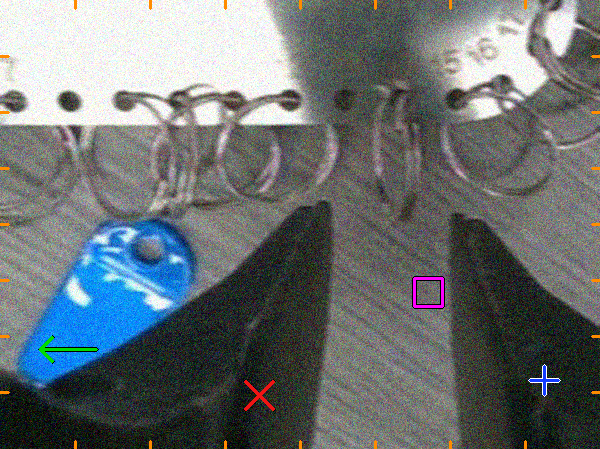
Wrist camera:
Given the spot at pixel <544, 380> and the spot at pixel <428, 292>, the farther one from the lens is the spot at pixel <428, 292>.
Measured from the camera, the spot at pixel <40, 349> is 184 millimeters away.
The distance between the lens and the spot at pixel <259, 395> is 80 millimeters.
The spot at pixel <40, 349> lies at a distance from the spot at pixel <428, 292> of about 79 millimeters.
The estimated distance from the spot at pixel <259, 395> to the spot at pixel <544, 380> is 26 millimeters.
